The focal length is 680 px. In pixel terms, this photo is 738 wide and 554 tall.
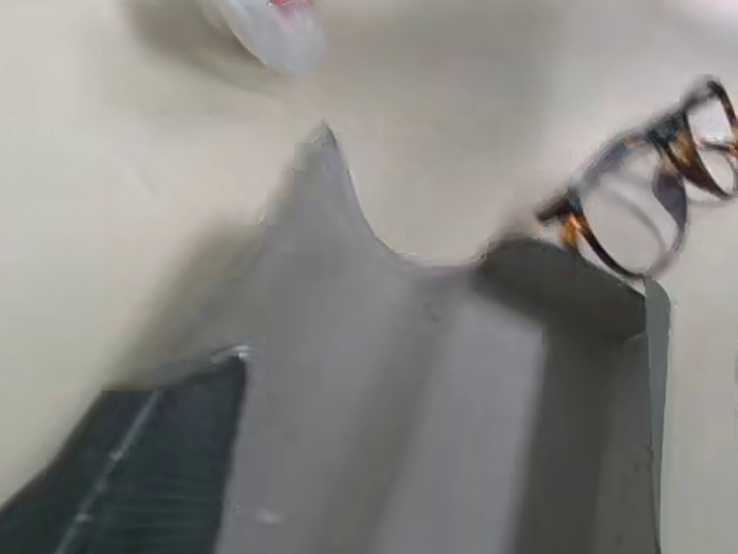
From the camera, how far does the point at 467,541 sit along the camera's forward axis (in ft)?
0.52

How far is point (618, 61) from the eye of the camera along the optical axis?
0.991ft

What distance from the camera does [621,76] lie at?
0.966 ft

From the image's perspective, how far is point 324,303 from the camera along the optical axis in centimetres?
19.4

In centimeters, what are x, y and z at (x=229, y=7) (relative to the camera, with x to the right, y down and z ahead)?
(-4.6, -9.0, 23.5)

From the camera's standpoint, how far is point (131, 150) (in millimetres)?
218

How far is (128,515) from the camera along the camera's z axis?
63 mm

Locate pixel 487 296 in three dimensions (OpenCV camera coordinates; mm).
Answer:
(36, 6, 204)

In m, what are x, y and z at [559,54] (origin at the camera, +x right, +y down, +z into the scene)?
(0.084, -0.098, 0.297)

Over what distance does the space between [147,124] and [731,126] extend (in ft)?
0.77

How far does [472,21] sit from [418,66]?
0.05m

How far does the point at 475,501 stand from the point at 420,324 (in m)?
0.05

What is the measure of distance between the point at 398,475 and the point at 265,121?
5.14 inches

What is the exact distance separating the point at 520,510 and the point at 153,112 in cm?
16.8

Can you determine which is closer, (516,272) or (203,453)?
(203,453)

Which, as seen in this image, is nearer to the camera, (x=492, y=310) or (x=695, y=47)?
(x=492, y=310)

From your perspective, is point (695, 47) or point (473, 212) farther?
point (695, 47)

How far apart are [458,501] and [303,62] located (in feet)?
0.55

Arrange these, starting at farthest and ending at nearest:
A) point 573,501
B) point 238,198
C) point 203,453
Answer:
point 238,198 > point 573,501 > point 203,453

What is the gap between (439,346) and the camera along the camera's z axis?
0.631 ft

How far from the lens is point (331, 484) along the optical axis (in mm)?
163

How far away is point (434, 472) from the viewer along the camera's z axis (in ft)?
0.56

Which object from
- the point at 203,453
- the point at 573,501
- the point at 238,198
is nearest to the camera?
the point at 203,453
